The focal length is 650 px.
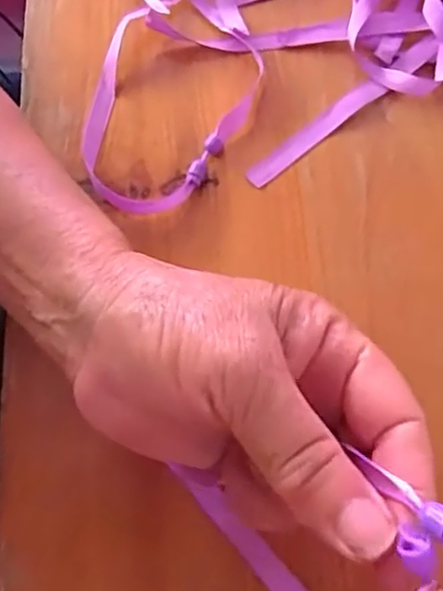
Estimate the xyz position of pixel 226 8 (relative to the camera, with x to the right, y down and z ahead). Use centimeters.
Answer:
(0.3, -15.7, 33.4)

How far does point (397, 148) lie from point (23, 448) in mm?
212

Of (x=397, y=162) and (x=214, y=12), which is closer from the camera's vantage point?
(x=397, y=162)

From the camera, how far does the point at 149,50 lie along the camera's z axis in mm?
334

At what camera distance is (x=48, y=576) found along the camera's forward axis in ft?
0.887

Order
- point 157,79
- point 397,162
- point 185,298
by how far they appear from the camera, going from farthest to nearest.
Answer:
1. point 157,79
2. point 397,162
3. point 185,298

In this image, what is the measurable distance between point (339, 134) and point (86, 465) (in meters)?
0.185

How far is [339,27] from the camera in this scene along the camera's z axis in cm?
31.5

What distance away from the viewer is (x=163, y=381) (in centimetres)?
19.6

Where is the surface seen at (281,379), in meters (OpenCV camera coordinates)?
(0.017, 0.022, 0.190)

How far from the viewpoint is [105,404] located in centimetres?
22.4

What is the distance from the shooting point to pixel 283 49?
32.2 cm

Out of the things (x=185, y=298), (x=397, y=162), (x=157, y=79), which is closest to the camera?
(x=185, y=298)

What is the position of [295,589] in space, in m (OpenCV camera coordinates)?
(0.026, 0.101, 0.249)

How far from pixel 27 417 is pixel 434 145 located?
22.0cm

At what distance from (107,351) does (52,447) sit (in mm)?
97

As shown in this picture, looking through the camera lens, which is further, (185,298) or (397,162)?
(397,162)

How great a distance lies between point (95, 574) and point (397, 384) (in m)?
0.145

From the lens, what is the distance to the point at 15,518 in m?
0.277

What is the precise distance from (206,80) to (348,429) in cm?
19.8

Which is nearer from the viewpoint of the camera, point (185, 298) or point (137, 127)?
point (185, 298)

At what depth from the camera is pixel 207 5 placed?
33.4 cm

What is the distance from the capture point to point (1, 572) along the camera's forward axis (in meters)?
0.270
